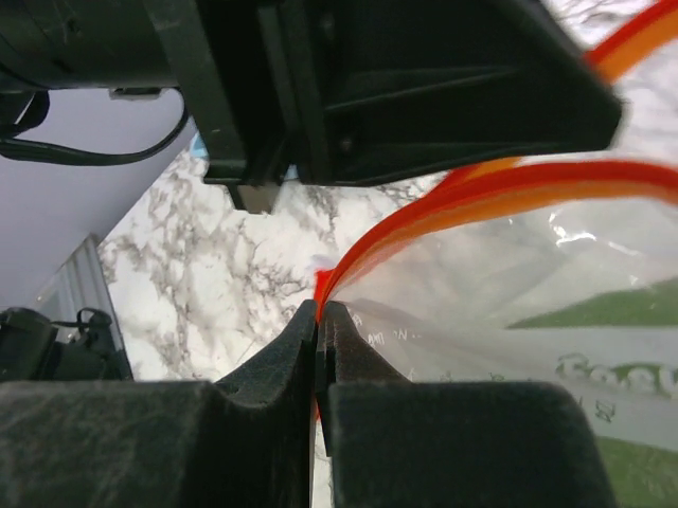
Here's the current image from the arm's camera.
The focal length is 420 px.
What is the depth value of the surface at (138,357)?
~0.493 metres
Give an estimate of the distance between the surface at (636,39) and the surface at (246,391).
~0.118 metres
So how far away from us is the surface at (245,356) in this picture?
~0.406 metres
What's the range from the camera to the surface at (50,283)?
~0.700 metres
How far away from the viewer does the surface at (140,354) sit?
~0.494 metres
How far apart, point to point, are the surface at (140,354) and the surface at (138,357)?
~0.004 metres
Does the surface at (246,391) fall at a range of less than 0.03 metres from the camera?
no
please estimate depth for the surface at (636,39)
~0.098 metres
